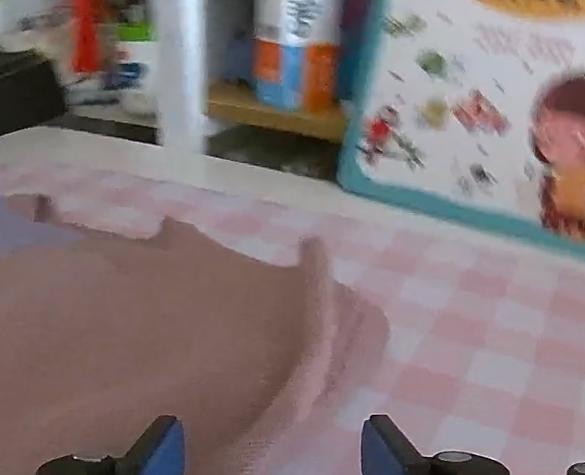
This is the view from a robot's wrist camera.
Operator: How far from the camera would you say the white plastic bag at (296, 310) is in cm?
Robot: Not in frame.
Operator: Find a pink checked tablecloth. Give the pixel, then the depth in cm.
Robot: (583, 368), 26.9cm
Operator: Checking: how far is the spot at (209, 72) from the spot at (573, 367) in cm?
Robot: 42.6cm.
